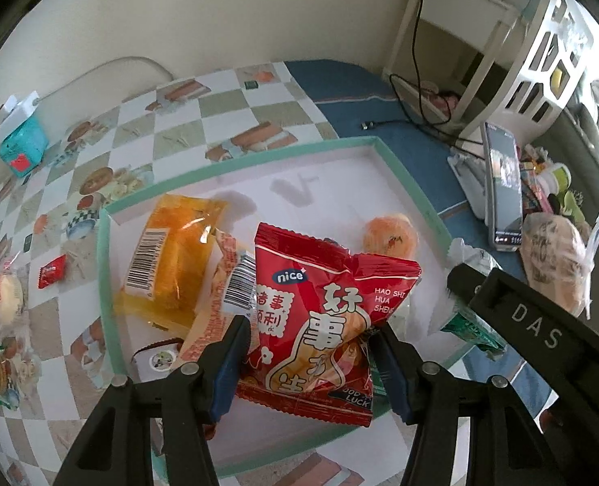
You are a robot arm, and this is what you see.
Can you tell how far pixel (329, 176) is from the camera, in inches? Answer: 9.9 in
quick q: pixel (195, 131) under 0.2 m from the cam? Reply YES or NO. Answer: NO
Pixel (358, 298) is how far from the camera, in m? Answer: 0.090 m
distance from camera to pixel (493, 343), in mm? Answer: 112 mm
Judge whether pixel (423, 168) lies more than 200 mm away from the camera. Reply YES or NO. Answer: YES
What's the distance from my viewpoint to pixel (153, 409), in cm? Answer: 5.7 cm
